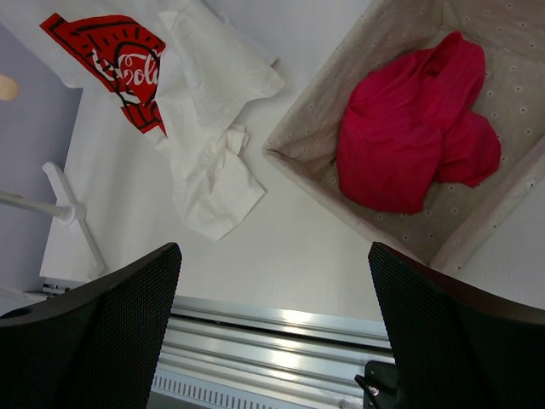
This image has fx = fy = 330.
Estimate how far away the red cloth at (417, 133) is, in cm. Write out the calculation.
Physical size ≈ 17.7 cm
Opposite edges: (387, 66), (439, 181)
Size in the image = √((439 − 387)² + (181 − 66)²) = 126 px
Distance from the camera = focal length × physical size ÷ size in the image = 330 × 17.7 ÷ 126 = 46.4 cm
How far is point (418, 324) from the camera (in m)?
0.10
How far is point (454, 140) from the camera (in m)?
0.43
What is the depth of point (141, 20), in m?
0.47
